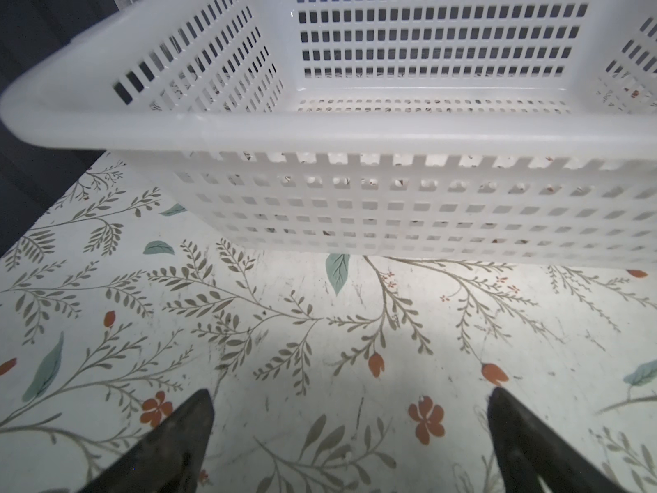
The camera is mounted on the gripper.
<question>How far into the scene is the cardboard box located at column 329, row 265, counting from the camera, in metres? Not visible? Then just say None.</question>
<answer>None</answer>
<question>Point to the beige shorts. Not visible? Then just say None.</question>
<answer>None</answer>
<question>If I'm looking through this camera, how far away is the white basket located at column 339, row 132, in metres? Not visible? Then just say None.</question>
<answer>0.077</answer>
